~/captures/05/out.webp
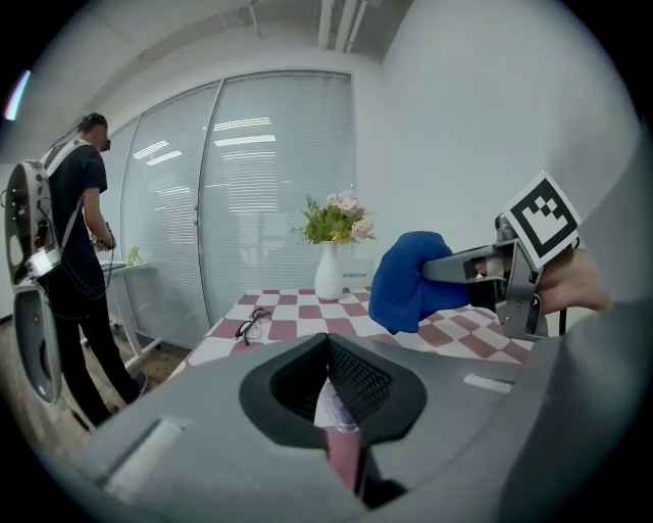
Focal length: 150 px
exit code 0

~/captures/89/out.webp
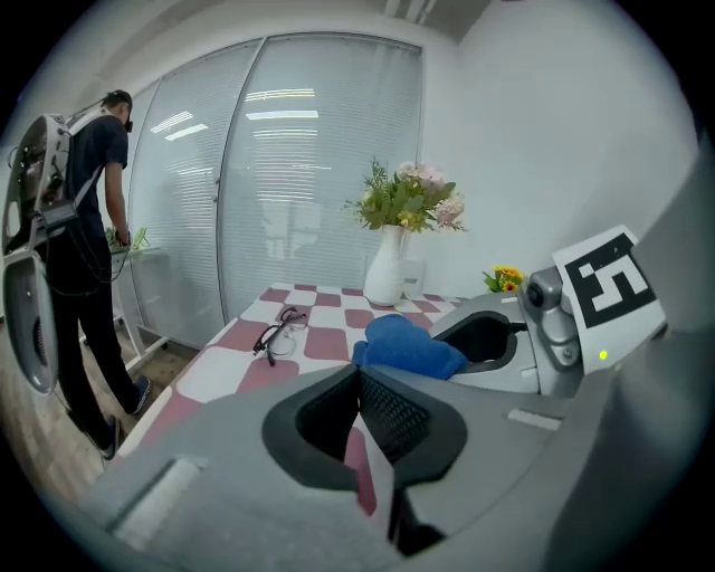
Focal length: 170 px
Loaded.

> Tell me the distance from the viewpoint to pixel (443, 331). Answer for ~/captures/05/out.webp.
12.0 inches.
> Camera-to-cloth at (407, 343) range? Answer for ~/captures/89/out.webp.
4.5 inches.
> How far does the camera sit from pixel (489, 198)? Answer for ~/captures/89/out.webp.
23.8 inches.
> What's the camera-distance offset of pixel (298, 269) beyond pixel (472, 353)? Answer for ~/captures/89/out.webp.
30.1 inches.
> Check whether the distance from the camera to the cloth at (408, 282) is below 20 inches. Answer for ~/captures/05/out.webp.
Yes.
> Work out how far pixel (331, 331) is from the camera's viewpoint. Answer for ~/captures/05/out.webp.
13.1 inches.
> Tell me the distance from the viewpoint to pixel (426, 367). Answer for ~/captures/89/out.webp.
4.1 inches.
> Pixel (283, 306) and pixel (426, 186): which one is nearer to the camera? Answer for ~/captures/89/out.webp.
Pixel (426, 186).
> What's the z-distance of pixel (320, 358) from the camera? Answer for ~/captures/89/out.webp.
8.6 inches.
